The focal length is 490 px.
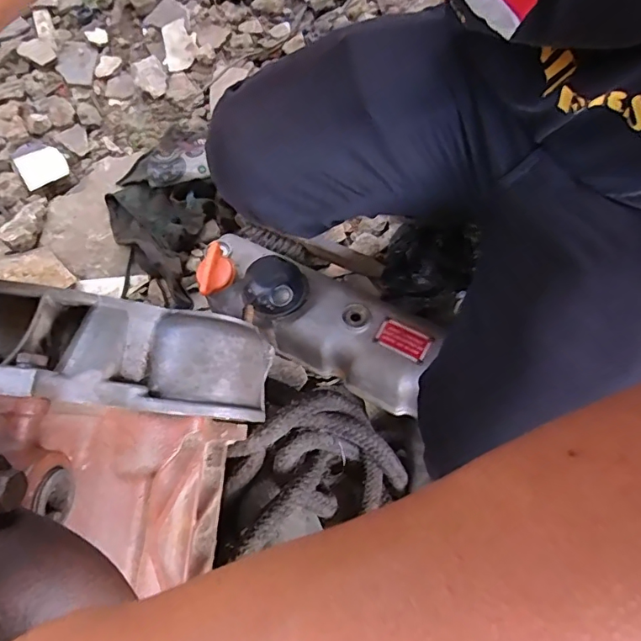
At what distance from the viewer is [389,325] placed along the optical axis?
2.029 feet

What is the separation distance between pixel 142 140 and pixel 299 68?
0.53m

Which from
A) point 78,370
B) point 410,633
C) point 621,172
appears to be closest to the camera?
point 410,633

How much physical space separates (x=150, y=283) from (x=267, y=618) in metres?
0.74

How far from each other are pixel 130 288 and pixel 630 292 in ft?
2.20

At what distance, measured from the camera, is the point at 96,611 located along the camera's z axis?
11.0 centimetres

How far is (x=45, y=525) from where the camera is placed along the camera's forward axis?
17.3 cm

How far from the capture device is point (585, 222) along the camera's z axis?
0.38 m

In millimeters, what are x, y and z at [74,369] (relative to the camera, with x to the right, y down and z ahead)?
(-147, 29, 294)

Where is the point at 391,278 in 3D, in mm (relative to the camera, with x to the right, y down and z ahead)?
(107, -64, 745)

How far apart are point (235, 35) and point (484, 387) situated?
2.765 ft

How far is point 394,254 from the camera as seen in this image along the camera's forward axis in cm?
74.9

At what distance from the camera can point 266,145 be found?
427mm

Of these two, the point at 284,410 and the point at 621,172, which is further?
the point at 284,410

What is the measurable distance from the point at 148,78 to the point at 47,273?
0.39 metres

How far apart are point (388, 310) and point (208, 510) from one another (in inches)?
12.37

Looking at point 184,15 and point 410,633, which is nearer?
point 410,633

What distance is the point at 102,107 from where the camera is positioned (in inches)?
34.98

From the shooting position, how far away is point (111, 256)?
2.591 ft

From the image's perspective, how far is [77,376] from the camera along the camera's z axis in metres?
0.29

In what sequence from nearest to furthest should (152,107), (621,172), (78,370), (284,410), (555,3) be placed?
(555,3) → (78,370) → (621,172) → (284,410) → (152,107)

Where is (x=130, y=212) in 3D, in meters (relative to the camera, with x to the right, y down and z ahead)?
(-0.302, -0.172, 0.785)

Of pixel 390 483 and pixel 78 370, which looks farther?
pixel 390 483
